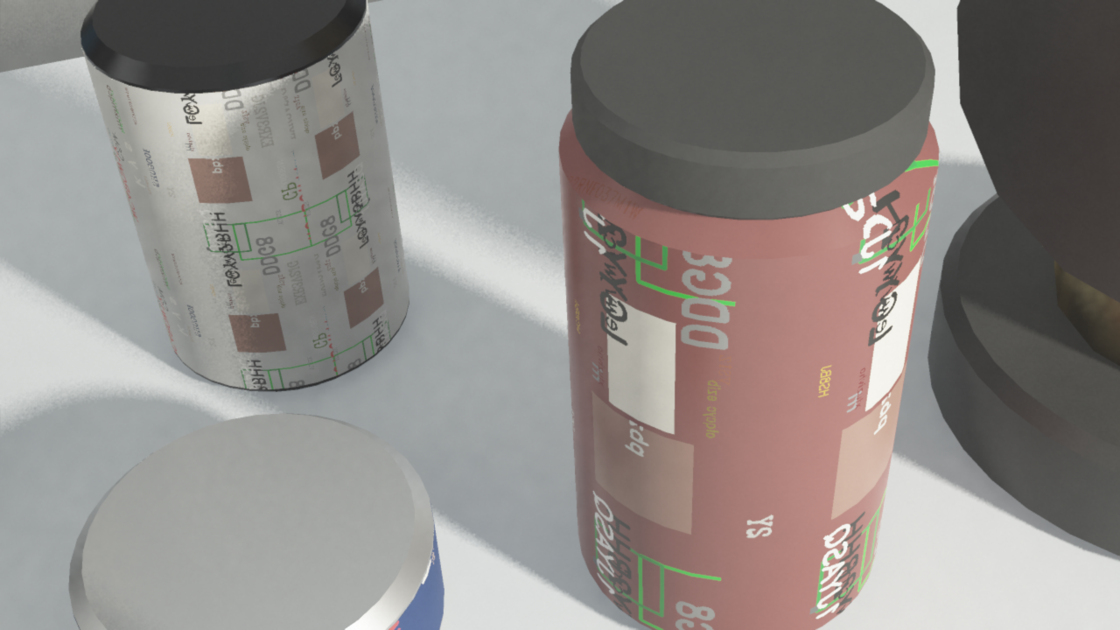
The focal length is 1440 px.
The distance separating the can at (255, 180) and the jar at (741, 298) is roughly 15.2 cm.
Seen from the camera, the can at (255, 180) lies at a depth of 36.7 cm.
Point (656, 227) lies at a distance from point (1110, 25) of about 11.2 cm.
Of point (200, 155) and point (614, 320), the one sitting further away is point (200, 155).
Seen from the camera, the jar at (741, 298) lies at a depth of 26.8 cm.
